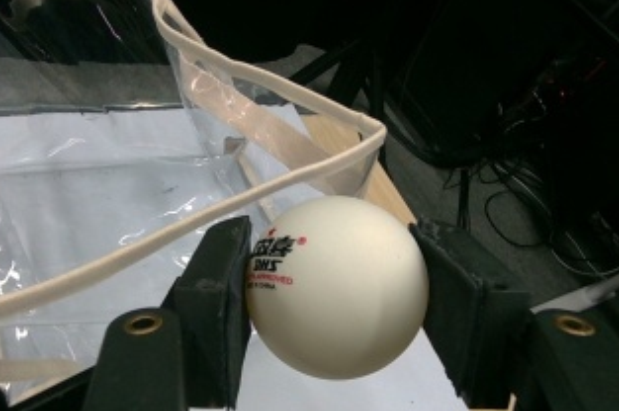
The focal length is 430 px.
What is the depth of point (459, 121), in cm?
150.4
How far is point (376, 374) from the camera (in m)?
0.369
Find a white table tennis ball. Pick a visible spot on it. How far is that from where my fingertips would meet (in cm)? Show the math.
Where the fingertips would meet: at (332, 251), depth ≈ 11.2 cm
White table tennis ball: at (337, 267), depth ≈ 8.1 cm
Ahead = object depth - fingertip depth = 8.1 - 11.2 = -3.1 cm
Right of the fingertips ≈ -0.1 cm
Down from the fingertips ≈ 0.1 cm
Total distance = sqrt(ahead^2 + right^2 + down^2) = sqrt((-3.1)^2 + (-0.1)^2 + 0.1^2) = 3.1 cm
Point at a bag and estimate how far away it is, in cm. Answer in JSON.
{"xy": [56, 196], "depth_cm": 36.8}
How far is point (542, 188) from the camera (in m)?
1.675
